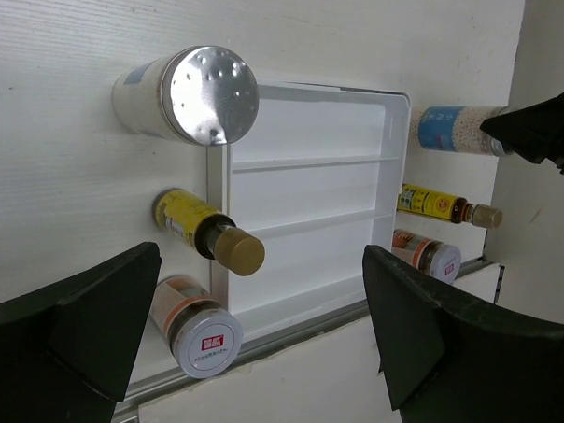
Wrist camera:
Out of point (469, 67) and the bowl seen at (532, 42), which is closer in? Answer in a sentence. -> I can't tell, because I don't see any bowl.
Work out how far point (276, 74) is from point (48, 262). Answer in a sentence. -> The segment joining point (276, 74) and point (48, 262) has a length of 11.5 inches.
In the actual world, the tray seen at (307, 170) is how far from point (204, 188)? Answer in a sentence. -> The estimated distance from point (204, 188) to the tray seen at (307, 170) is 5.3 inches.
